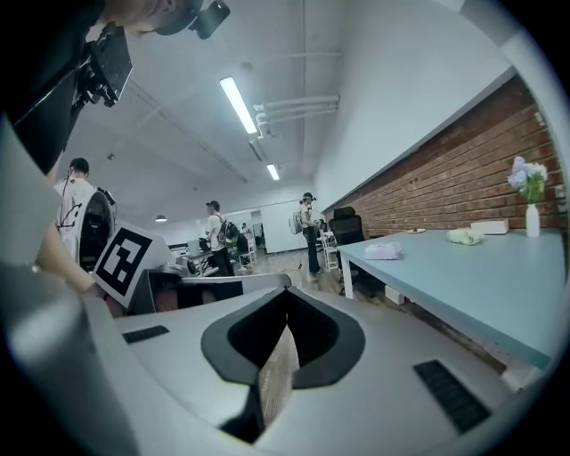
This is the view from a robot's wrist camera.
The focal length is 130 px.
1. Is pixel column 312, row 163 nearer the camera than pixel column 296, row 124, or is it the reverse?
pixel column 296, row 124
2. Pixel column 276, row 108 to pixel column 406, row 197, how far?
about 2.16 m
3. How far from pixel column 258, row 132 is pixel column 319, row 148?
about 1.96 m
4. Give me the range from the camera to pixel column 319, row 148.
about 3.51 m
5. Camera-to-pixel column 227, row 235 range?
about 2.28 m
6. What depth does the camera see pixel column 406, row 197 at?
about 1.05 m
7. What depth does the camera see pixel column 258, row 132 at?
about 2.29 m
8. how far away is pixel column 276, row 108 from the camera in this shot
about 1.73 m
